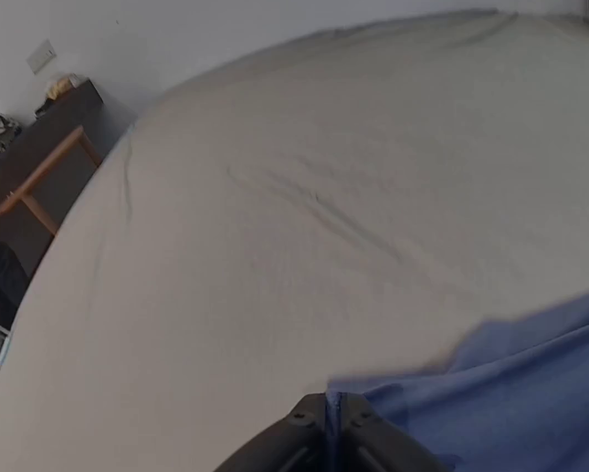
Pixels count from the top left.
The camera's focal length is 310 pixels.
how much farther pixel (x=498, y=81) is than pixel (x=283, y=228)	0.11 m.
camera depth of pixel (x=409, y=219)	0.31 m.
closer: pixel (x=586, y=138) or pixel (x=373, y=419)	Pixel (x=373, y=419).
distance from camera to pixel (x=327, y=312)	0.27 m.
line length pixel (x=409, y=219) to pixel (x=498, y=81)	0.42 m.
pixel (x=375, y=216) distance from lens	0.33 m.
